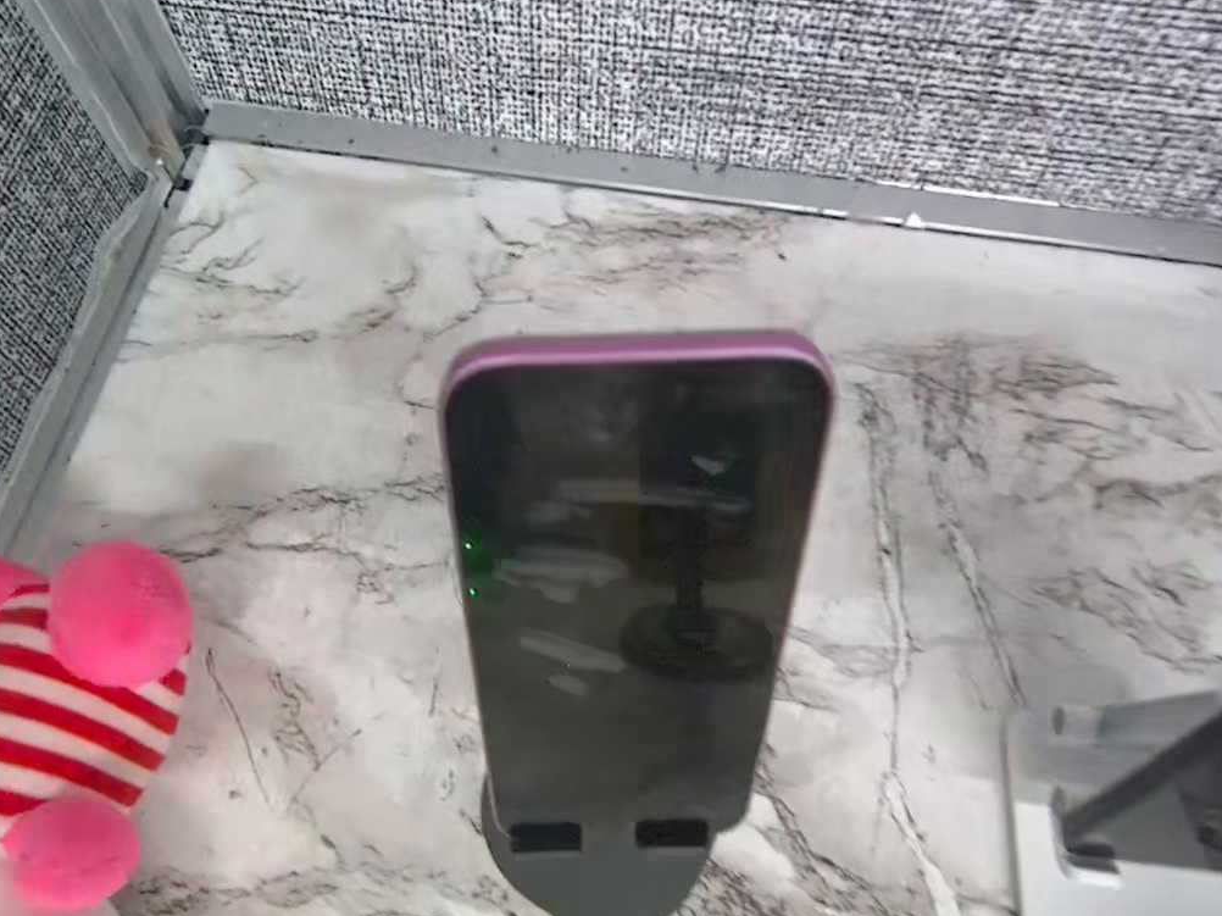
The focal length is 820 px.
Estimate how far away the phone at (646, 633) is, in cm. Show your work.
Real size: about 7.0 cm
Opposite edges: (468, 639), (788, 629)
Size in pixels = sqrt((788 - 468)^2 + (639 - 629)^2) = 320 px
Depth = focal length * real size / size in pixels = 820 * 7.0 / 320 = 17.9 cm
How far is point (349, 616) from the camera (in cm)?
32.2
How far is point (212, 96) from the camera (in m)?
0.454
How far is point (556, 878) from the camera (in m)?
0.284
